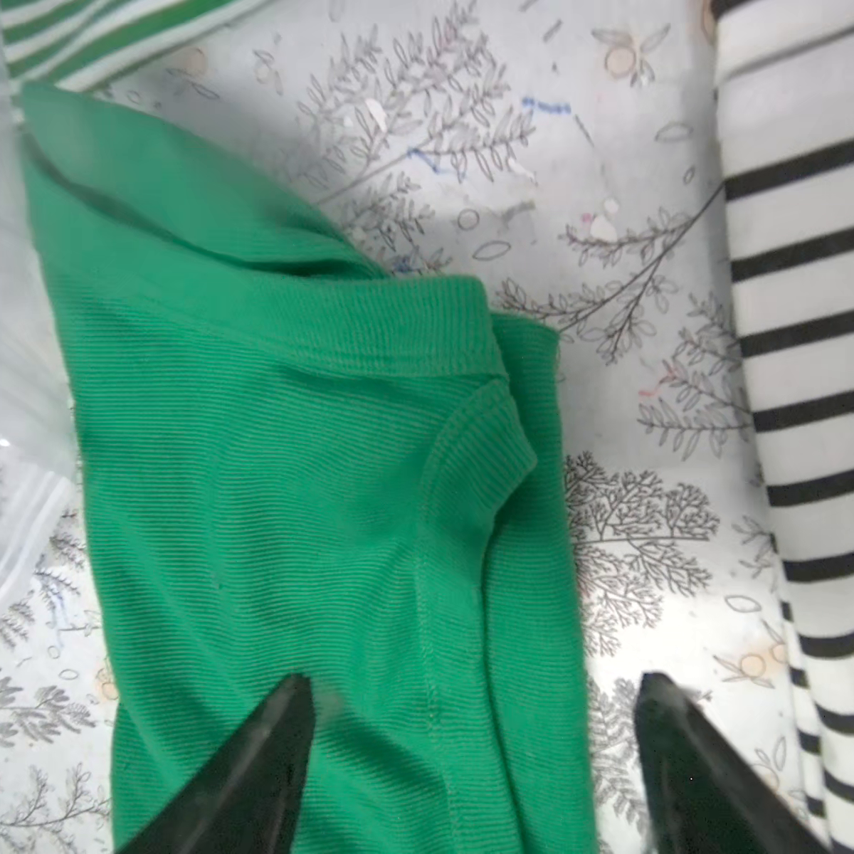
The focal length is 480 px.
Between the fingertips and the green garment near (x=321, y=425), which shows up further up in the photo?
the green garment near (x=321, y=425)

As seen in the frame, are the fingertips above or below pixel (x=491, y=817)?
above

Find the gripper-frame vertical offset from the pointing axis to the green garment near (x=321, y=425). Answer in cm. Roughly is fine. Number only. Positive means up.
3

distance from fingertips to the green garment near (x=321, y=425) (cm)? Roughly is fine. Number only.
8

